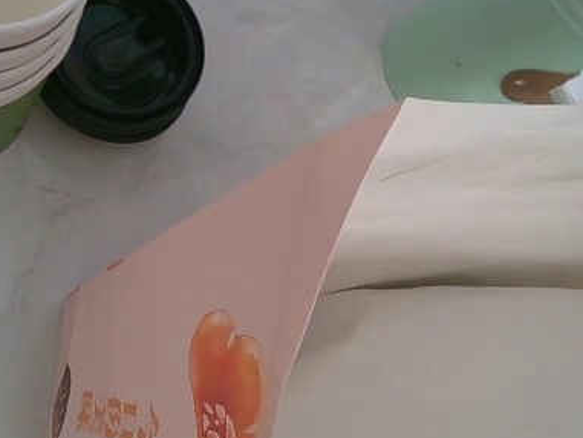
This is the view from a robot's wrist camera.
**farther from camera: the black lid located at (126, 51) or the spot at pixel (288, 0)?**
the spot at pixel (288, 0)

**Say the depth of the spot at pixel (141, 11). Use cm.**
around 33.8cm

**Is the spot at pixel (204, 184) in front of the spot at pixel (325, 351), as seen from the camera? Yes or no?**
no

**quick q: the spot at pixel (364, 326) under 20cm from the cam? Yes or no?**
no

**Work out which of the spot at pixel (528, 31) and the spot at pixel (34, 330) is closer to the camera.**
the spot at pixel (34, 330)

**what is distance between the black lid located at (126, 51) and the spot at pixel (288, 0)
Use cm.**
around 15.5cm

